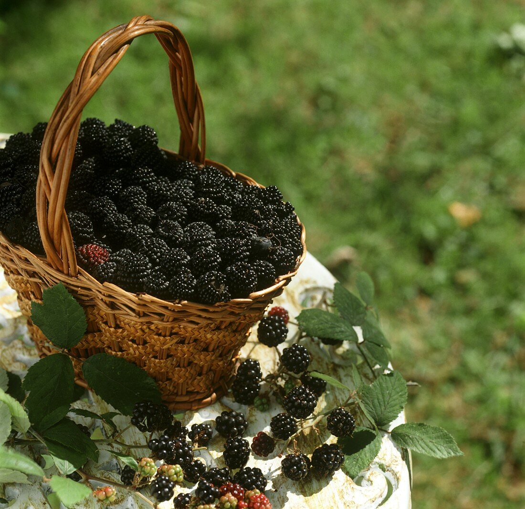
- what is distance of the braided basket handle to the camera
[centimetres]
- Roughly 51.1 centimeters.
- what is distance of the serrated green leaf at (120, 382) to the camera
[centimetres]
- Roughly 56.7 centimeters.
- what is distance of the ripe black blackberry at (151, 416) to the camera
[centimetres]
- Roughly 56.2 centimeters.
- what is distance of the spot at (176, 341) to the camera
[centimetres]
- Roughly 56.1 centimeters.
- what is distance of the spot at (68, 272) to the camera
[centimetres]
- Roughly 53.6 centimeters.
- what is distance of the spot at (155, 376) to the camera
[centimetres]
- Roughly 58.5 centimeters.
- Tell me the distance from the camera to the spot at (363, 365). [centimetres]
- Roughly 65.3 centimeters.
